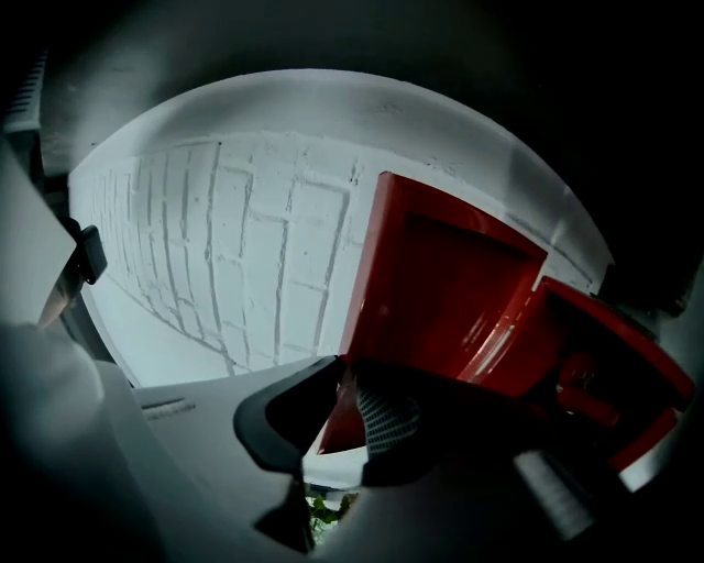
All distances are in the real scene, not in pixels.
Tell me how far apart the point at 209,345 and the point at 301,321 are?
26.4cm

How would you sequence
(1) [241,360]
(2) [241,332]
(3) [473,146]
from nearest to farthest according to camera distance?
(3) [473,146]
(2) [241,332]
(1) [241,360]

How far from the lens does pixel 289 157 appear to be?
0.509ft

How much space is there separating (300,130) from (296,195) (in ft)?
0.244

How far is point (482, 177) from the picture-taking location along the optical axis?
14.1 centimetres

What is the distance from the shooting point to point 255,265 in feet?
0.684

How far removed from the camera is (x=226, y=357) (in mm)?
293

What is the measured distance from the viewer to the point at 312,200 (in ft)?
0.568

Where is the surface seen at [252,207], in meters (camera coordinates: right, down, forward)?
(-0.125, -0.089, 0.179)

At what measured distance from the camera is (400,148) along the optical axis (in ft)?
0.469

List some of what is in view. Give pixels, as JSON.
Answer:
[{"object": "door", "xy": [440, 280]}]

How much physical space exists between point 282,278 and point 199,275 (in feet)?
0.544

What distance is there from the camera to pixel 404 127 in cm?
13.0

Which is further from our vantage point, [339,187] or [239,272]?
[239,272]

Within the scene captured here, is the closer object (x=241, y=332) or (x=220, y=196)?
(x=220, y=196)

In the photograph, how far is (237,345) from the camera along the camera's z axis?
274 mm

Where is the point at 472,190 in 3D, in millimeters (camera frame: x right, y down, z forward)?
(133, -99, 150)

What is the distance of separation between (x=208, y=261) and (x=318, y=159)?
221 millimetres
